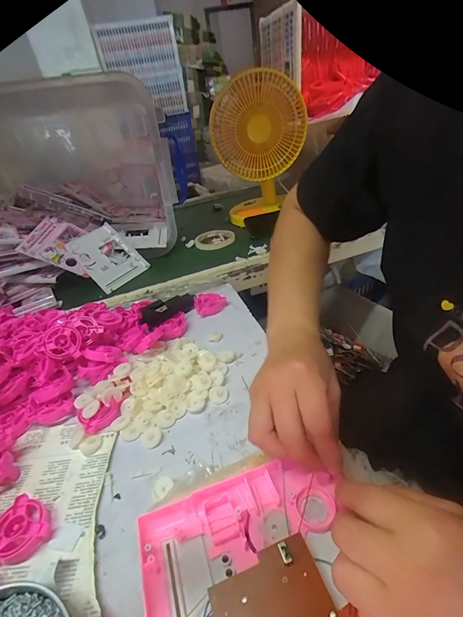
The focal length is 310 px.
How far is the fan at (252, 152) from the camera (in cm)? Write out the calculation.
Edge pixels: (244, 70), (278, 211)
Actual span ≈ 36.2 cm
Apparent span = √((278 - 244)² + (211 - 70)²) = 145 px
Distance = focal length · actual span / apparent span = 310 · 36.2 / 145 = 77.4 cm
